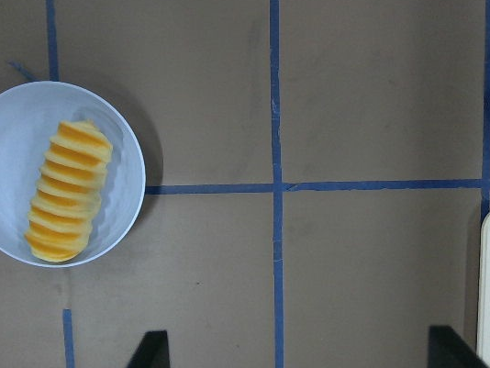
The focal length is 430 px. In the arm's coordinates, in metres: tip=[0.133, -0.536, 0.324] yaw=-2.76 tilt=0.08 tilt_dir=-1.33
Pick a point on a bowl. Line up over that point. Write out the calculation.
Bowl: pixel (10, 131)
Going straight down, the gripper lands at: (272, 225)
Gap right in the image ≈ -0.289 m
Gap up in the image ≈ 0.113 m
Image right, in the arm's axes = (cos(yaw), sin(yaw)) = (cos(-2.76), sin(-2.76)) = (-0.928, -0.372)
Image up, in the arm's axes = (-sin(yaw), cos(yaw)) = (0.372, -0.928)
Move = gap right · image right + gap up · image up = -0.289 · (-0.928, -0.372) + 0.113 · (0.372, -0.928) = (0.310, 0.003) m
Goal = tip + move = (0.133, -0.536) + (0.310, 0.003) = (0.443, -0.533) m
Distance to move = √(0.310² + 0.003²) = 0.310 m
Lined up before the move (within 0.02 m)? 0.310 ≥ 0.02, so no
